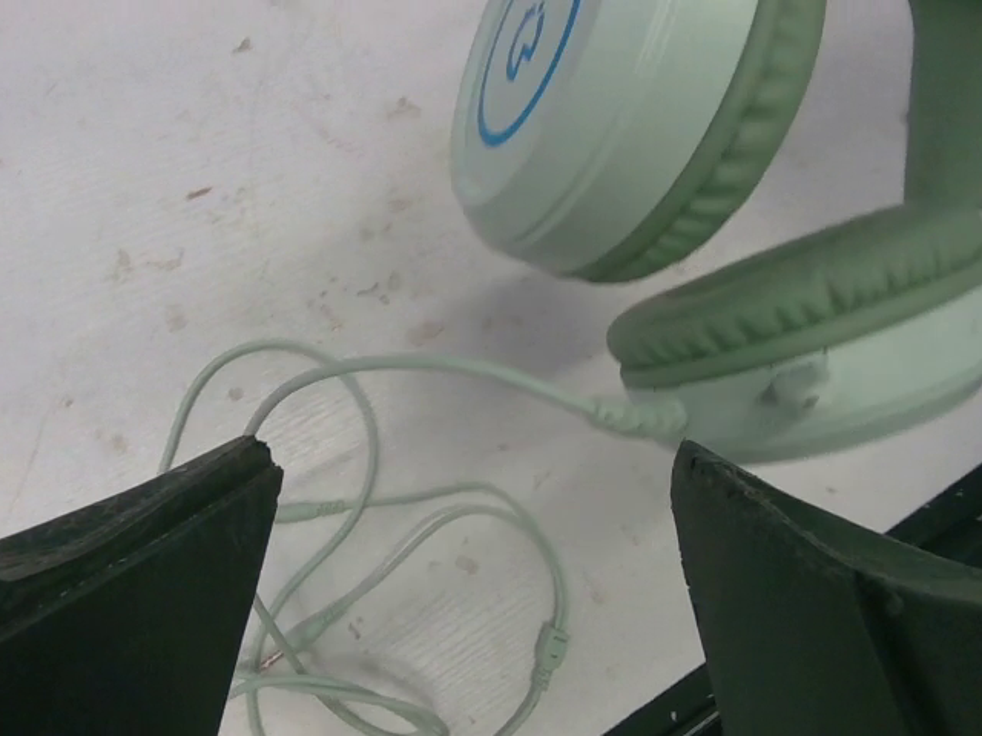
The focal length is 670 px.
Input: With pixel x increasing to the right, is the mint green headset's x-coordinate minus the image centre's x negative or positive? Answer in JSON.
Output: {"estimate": "positive"}
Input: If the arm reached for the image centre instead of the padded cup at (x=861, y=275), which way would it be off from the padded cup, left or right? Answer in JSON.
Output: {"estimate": "left"}
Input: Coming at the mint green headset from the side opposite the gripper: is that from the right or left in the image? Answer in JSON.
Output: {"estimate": "right"}
